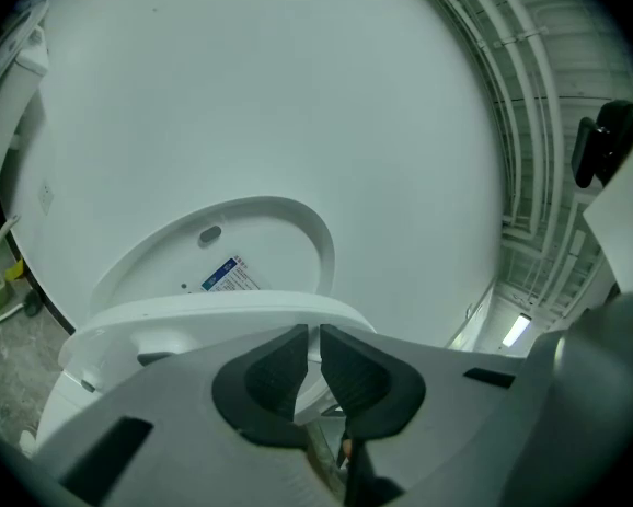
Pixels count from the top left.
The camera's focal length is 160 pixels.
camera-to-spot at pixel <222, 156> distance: 25.0 cm
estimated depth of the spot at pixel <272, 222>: 31.6 cm
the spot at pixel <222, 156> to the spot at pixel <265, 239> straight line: 18.0 cm
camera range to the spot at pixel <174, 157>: 20.8 cm
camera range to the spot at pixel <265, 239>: 31.7 cm
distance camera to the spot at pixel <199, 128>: 21.3 cm
